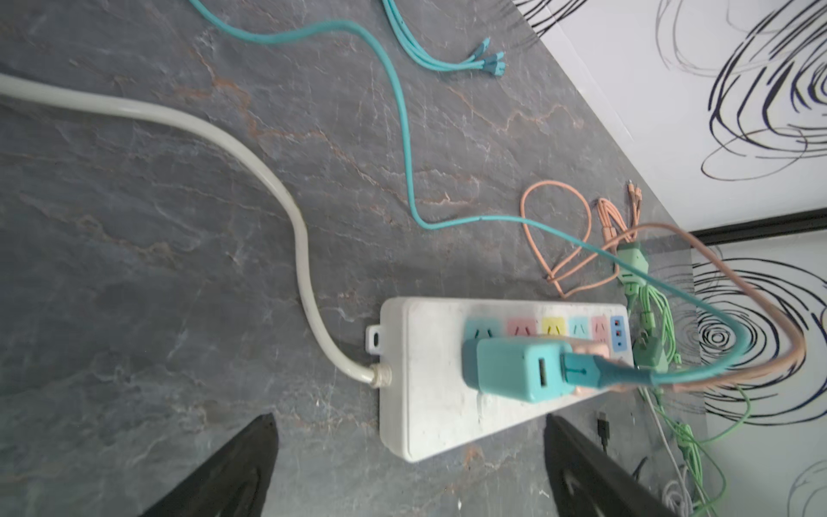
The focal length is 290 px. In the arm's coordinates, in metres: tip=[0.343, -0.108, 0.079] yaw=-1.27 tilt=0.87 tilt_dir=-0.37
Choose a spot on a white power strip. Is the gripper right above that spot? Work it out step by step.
White power strip: pixel (434, 415)
Spot straight below the gripper: (327, 382)
Offset right in the picture ≈ 0.048 m
Offset up in the picture ≈ -0.017 m
Picture right, in the arm's axes = (cos(yaw), sin(yaw)) = (cos(-1.27), sin(-1.27)) = (0.296, -0.955)
Picture up, in the arm's axes = (-sin(yaw), cos(yaw)) = (0.955, 0.296)
Move = offset right * picture right + offset up * picture up = 0.048 * (0.296, -0.955) + (-0.017) * (0.955, 0.296) = (-0.002, -0.051) m
New position = tip + move = (0.343, -0.108) + (-0.002, -0.051) = (0.341, -0.159) m
Distance to move = sqrt((-0.002)^2 + (-0.051)^2) = 0.051 m
Lined up (within 0.02 m)? 0.051 >= 0.02, so no
